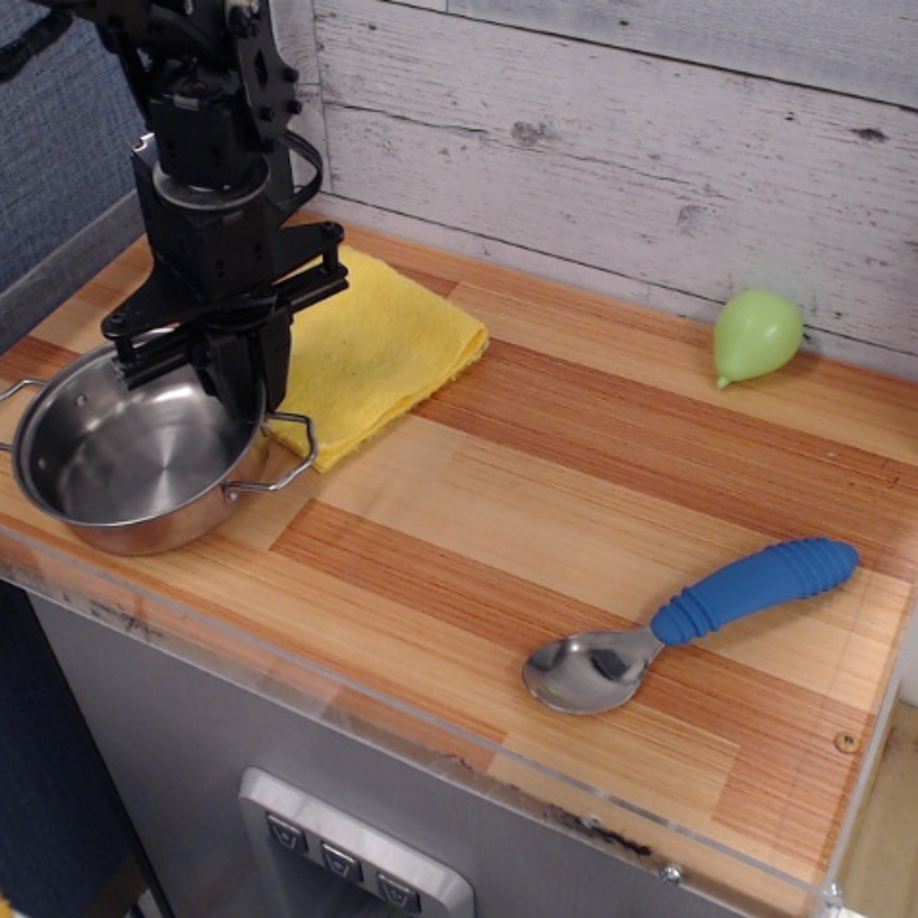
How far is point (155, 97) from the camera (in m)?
0.380
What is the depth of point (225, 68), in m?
0.392
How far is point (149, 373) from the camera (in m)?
0.439
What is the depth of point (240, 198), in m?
0.399
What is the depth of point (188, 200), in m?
0.398
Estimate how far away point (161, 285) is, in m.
0.437
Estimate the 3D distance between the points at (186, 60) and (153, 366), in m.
0.111
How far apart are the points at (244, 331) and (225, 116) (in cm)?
10.0
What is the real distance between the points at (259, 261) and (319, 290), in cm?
4.3
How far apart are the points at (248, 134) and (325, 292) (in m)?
0.092
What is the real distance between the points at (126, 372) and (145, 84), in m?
0.103
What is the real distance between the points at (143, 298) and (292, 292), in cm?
6.0
